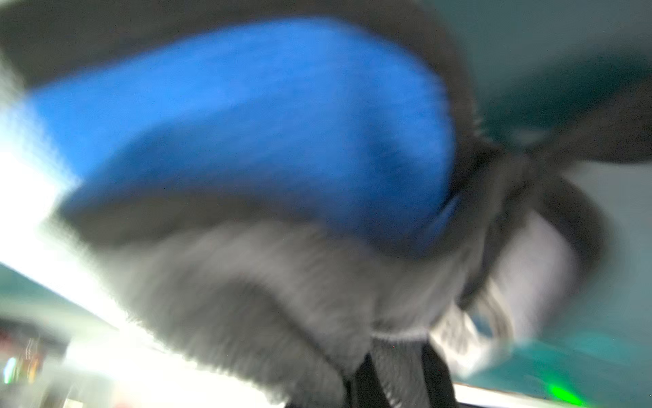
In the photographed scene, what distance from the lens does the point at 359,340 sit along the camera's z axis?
3.00 inches

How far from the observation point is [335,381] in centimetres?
6.6

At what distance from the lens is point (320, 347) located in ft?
0.238

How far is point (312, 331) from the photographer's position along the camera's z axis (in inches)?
2.85

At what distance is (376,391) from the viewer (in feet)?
0.196

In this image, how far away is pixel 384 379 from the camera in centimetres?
8.0

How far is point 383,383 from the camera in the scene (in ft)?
0.261

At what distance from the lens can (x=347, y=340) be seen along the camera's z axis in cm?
7.4
